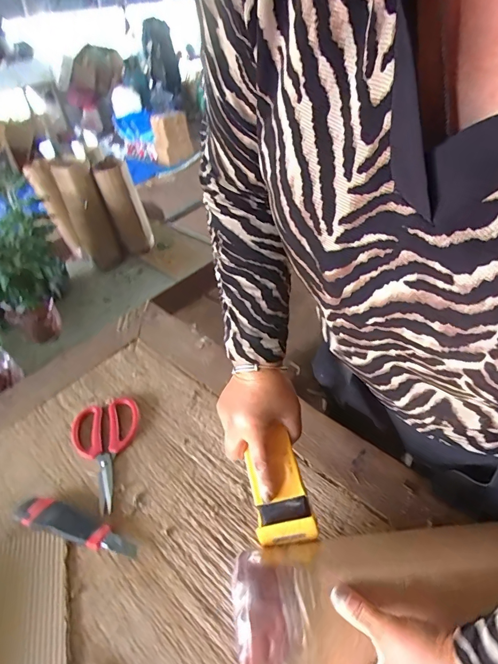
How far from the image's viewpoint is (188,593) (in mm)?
470

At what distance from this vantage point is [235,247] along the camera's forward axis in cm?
41.1

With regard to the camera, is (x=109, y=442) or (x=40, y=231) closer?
(x=109, y=442)

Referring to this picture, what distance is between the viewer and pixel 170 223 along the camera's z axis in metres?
1.58

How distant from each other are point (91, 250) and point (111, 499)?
1.01 m

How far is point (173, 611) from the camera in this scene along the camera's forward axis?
45.7cm

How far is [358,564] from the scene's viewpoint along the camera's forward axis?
1.274ft

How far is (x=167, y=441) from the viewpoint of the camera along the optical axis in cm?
62.1

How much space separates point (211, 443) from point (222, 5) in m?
0.54

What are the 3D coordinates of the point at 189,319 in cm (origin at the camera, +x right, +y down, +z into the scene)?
(-28.0, -5.9, 183.6)

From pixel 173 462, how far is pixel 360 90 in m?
0.55

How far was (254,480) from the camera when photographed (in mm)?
442

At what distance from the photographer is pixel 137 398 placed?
689mm

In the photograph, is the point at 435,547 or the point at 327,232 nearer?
the point at 327,232

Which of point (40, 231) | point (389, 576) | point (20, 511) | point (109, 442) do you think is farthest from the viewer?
point (40, 231)

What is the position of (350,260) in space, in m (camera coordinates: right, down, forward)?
(0.060, -0.042, 0.230)

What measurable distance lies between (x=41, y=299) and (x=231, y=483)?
0.84 metres

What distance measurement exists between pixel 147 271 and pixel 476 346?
1247mm

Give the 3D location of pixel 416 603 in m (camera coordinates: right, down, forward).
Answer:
(0.151, 0.245, 0.353)

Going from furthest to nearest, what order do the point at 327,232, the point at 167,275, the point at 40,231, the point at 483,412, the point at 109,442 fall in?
1. the point at 167,275
2. the point at 40,231
3. the point at 109,442
4. the point at 483,412
5. the point at 327,232

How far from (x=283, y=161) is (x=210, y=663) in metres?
0.50

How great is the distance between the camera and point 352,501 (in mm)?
534

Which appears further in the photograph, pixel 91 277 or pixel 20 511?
pixel 91 277
